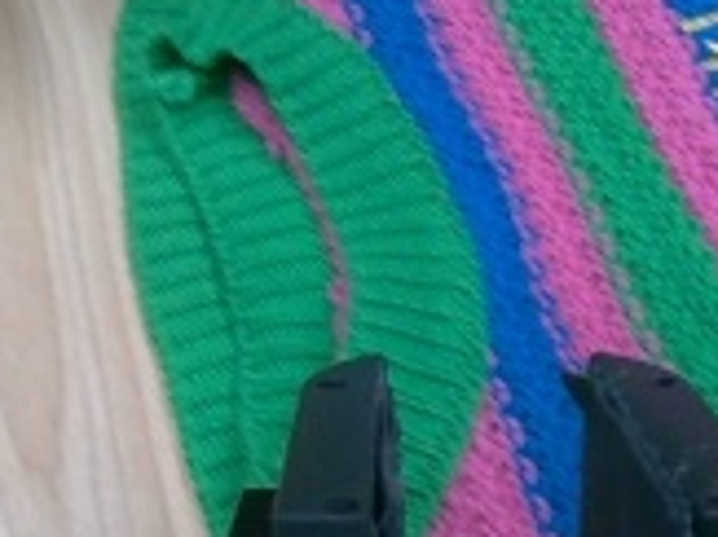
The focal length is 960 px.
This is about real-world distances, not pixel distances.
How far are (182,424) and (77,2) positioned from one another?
0.103 metres

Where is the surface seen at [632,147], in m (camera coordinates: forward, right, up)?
(0.175, 0.050, 0.022)

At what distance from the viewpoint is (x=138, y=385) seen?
16.4cm

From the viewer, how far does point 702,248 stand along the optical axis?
16.4 cm

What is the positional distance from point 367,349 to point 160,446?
0.124ft

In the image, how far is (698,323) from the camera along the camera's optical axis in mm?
158

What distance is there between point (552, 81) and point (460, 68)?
18mm

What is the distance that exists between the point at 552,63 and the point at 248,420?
0.089m

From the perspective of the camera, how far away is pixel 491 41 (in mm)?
188

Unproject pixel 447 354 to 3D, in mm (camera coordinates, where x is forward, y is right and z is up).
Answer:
(156, 15, -14)

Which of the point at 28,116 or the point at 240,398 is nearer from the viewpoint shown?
the point at 240,398

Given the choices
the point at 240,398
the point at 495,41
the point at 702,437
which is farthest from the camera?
the point at 495,41

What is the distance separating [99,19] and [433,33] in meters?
0.072

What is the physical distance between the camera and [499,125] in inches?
7.07

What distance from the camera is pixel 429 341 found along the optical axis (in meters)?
0.157

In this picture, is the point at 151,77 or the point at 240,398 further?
the point at 151,77

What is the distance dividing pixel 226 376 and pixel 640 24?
10.3 centimetres

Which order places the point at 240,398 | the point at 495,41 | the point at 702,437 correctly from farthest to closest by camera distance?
the point at 495,41
the point at 240,398
the point at 702,437

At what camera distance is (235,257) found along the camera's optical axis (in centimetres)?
17.3

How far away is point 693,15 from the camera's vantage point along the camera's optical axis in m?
0.185

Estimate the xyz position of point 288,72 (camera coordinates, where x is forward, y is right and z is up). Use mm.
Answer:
(188, -13, 37)

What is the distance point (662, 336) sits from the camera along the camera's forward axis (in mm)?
158
